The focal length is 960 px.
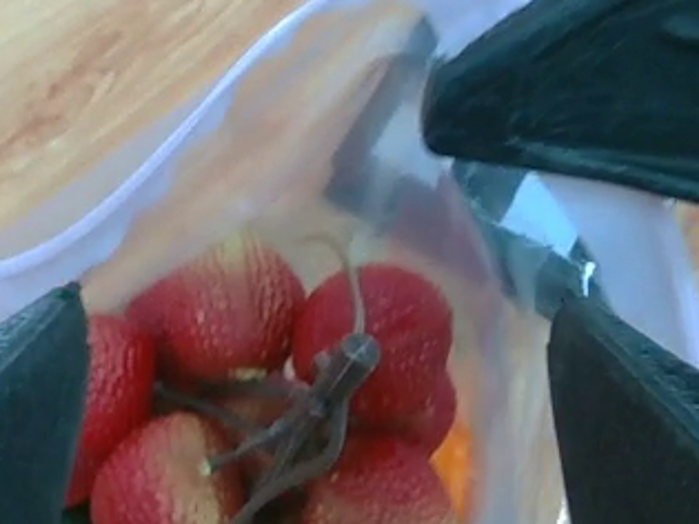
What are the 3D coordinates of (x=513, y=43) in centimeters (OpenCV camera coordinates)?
(2.3, -3.1, 13.3)

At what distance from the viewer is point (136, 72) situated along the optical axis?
1.678 feet

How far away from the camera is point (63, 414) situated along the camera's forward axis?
13.2cm

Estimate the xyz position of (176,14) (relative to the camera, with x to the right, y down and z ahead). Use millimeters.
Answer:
(-98, -139, 530)

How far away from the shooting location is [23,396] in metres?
0.113

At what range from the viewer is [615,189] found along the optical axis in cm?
15.3

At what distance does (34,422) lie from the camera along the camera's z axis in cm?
11.9

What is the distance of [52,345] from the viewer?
0.126 metres

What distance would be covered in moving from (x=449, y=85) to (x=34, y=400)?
0.231 ft

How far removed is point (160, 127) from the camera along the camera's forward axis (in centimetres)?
50.2

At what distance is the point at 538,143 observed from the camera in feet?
0.456

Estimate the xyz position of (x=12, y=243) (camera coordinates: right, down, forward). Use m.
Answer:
(-0.165, -0.009, 0.465)

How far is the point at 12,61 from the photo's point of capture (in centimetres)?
50.4
